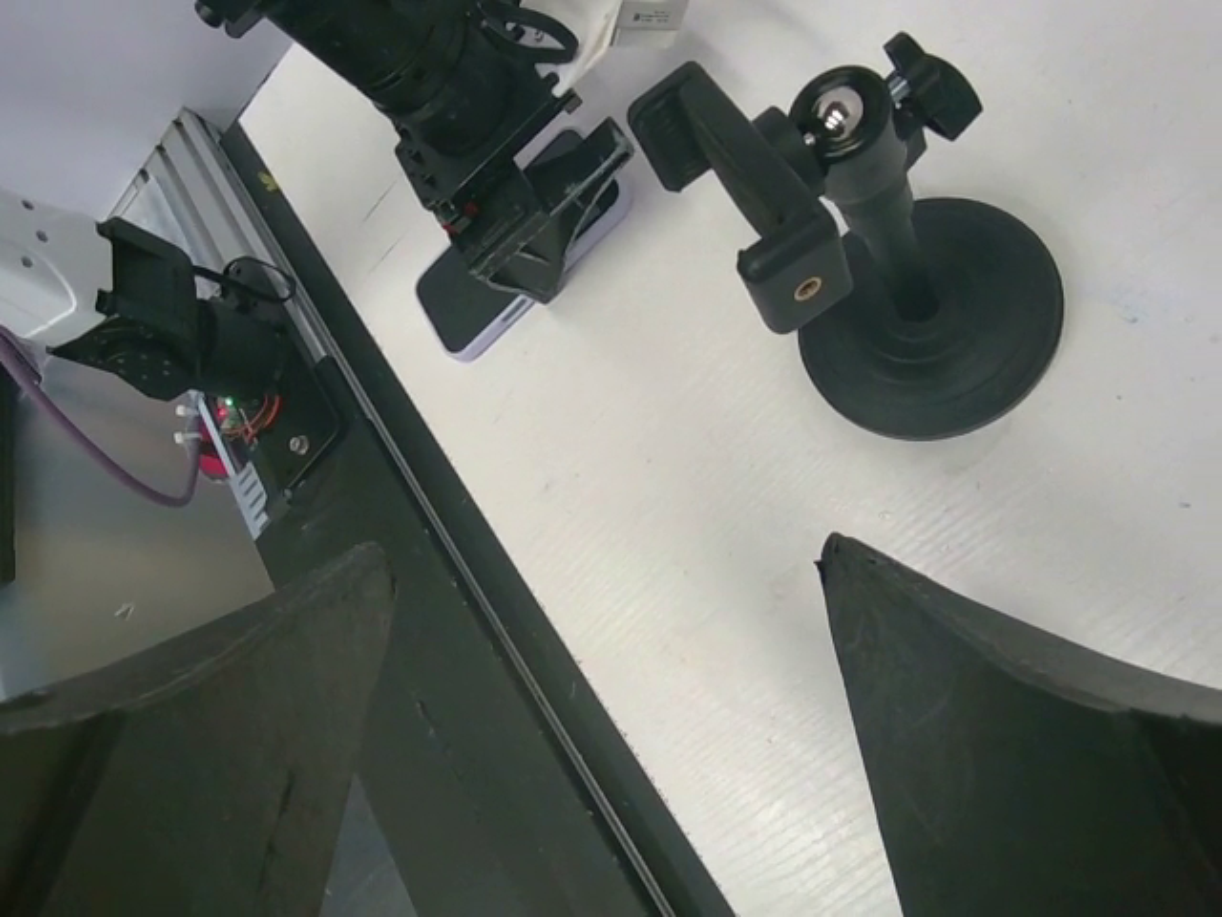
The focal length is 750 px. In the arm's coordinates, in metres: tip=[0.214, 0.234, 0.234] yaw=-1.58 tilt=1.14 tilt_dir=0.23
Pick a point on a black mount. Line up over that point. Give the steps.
Black mount: pixel (940, 339)
Where the gripper would land: (836, 593)
Error right in the image ≈ 0.056 m
Error up in the image ≈ 0.108 m
Image right, in the arm's axes = (cos(yaw), sin(yaw)) = (cos(-1.58), sin(-1.58)) = (-0.009, -1.000)
Image up, in the arm's axes = (-sin(yaw), cos(yaw)) = (1.000, -0.009)
Move = error right × image right + error up × image up = 0.056 × (-0.009, -1.000) + 0.108 × (1.000, -0.009) = (0.107, -0.057) m
Goal = tip + move = (0.214, 0.234) + (0.107, -0.057) = (0.321, 0.177) m
Distance to move = √(0.107² + (-0.057)²) = 0.121 m
Already lined up (within 0.02 m)? 0.121 ≥ 0.02, so no
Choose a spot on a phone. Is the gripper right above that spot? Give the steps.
Phone: pixel (468, 314)
Where the gripper would land: (836, 593)
Error right in the image ≈ -0.214 m
Error up in the image ≈ 0.178 m
Image right, in the arm's axes = (cos(yaw), sin(yaw)) = (cos(-1.58), sin(-1.58)) = (-0.009, -1.000)
Image up, in the arm's axes = (-sin(yaw), cos(yaw)) = (1.000, -0.009)
Move = error right × image right + error up × image up = -0.214 × (-0.009, -1.000) + 0.178 × (1.000, -0.009) = (0.180, 0.212) m
Goal = tip + move = (0.214, 0.234) + (0.180, 0.212) = (0.394, 0.446) m
Distance to move = √(0.180² + 0.212²) = 0.278 m
Lined up (within 0.02 m)? 0.278 ≥ 0.02, so no
